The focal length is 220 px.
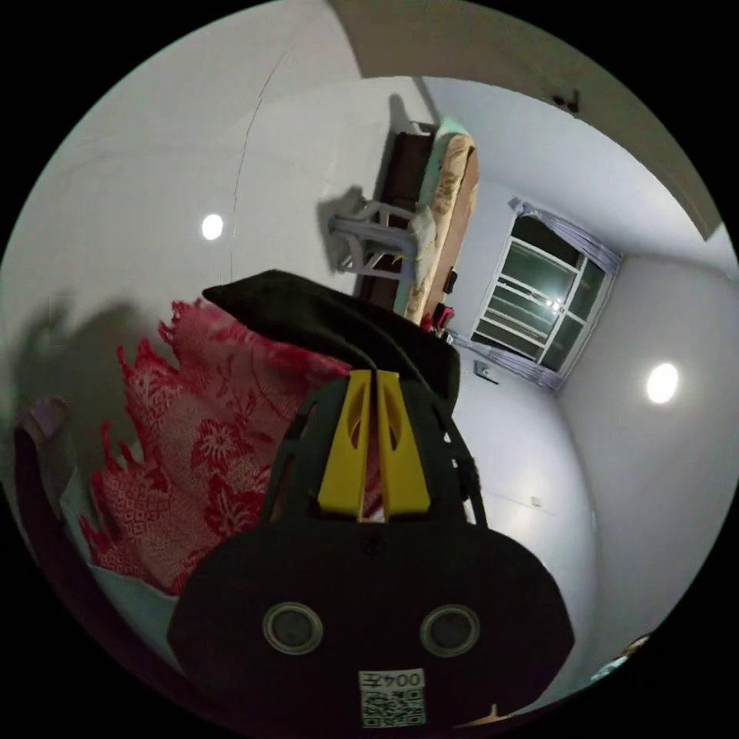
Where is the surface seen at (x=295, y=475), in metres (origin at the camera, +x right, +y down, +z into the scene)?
(-0.026, 0.034, 0.067)

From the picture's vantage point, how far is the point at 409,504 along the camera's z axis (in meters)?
0.061

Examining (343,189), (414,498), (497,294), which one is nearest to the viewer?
(414,498)

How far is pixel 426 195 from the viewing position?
97.6 centimetres

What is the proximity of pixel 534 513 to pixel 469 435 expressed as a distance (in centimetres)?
99.2

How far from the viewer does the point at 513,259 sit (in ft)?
8.177

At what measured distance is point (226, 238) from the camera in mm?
501

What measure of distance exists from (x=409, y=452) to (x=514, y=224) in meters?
3.649

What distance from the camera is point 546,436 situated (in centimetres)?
216.6

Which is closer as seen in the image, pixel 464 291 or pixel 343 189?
pixel 343 189

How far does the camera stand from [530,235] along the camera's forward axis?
221.1 cm

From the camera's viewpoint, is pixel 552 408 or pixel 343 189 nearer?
pixel 343 189

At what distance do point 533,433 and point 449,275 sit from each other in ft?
6.978

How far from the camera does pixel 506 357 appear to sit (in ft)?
10.232

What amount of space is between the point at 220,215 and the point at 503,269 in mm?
3441

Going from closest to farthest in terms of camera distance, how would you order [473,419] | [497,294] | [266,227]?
[266,227]
[473,419]
[497,294]

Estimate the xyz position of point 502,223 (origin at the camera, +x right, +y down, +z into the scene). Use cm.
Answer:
(181.4, -211.8, 222.8)

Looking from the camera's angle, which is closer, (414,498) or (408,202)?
(414,498)

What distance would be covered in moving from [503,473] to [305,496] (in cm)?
218.8

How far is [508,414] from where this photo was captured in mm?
2377

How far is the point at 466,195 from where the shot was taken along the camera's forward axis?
4.077 feet

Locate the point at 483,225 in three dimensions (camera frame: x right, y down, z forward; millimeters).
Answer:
(1554, -2081, 2328)

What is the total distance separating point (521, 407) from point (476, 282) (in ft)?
6.256
